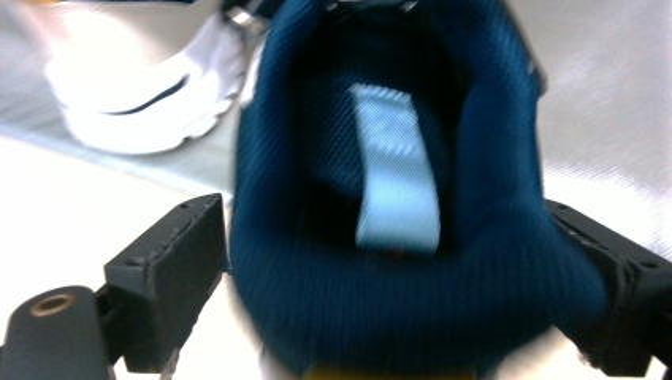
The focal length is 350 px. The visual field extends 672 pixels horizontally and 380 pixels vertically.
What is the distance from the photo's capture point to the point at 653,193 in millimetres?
153

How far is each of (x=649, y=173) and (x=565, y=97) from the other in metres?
0.05

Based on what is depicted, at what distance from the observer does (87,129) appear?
161 millimetres

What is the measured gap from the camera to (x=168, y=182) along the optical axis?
0.17 m

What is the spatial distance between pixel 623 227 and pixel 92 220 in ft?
0.81

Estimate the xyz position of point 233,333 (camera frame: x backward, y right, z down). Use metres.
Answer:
(-0.146, -0.043, 0.061)

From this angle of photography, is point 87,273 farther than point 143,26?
Yes

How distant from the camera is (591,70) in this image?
0.18 m

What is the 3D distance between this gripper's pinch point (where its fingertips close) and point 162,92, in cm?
10.9

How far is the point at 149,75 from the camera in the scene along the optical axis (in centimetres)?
14.9

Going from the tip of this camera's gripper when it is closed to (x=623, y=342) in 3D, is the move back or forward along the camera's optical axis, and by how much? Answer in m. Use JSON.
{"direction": "back", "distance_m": 0.049}

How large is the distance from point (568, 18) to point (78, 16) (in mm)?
239

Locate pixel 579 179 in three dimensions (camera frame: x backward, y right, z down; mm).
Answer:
(-157, 112, -5)

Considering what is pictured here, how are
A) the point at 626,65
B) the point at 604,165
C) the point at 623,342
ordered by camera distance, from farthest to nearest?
the point at 626,65 → the point at 604,165 → the point at 623,342

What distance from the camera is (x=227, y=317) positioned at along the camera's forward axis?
148mm

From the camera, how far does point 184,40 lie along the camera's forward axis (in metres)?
0.15

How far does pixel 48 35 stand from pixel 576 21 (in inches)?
10.13

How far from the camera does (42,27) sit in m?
0.13

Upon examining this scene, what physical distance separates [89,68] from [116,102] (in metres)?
0.02

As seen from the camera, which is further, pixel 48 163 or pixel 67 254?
pixel 48 163

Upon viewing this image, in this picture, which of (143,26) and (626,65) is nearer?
(143,26)

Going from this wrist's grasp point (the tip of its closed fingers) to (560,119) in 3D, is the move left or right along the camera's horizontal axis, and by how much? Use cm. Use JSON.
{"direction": "right", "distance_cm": 10.3}

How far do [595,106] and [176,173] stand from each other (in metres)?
0.21

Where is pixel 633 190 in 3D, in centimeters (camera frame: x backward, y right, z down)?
(-15.4, 13.4, 0.1)

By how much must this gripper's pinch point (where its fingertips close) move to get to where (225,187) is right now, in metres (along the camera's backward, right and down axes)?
(-0.051, -0.061, -0.007)

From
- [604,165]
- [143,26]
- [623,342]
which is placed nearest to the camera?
[623,342]

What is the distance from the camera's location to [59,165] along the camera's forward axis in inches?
7.26
